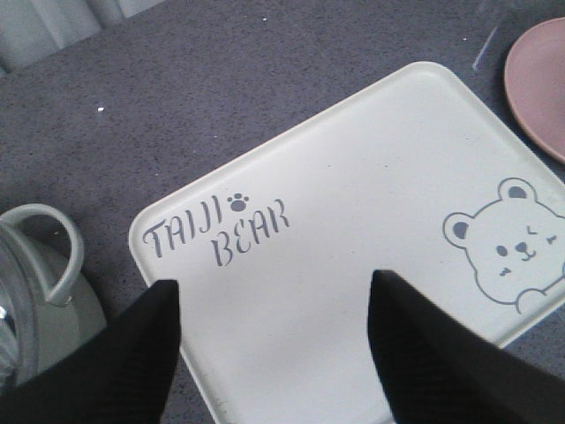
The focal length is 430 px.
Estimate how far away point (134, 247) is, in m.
0.40
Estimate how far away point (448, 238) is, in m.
0.41
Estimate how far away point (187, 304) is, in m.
0.39
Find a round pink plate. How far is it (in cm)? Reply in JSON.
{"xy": [534, 71], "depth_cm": 47.0}
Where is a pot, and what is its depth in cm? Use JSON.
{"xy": [51, 313], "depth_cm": 27.5}
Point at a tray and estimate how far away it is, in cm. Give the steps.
Location: (407, 180)
Opposite edges: (185, 360), (543, 165)
Span in pixels = √((543 - 185)² + (360 - 165)²) = 408 px
Physical span ≈ 37.7 cm
Depth = focal length · physical span / span in pixels = 430 · 37.7 / 408 = 39.7 cm
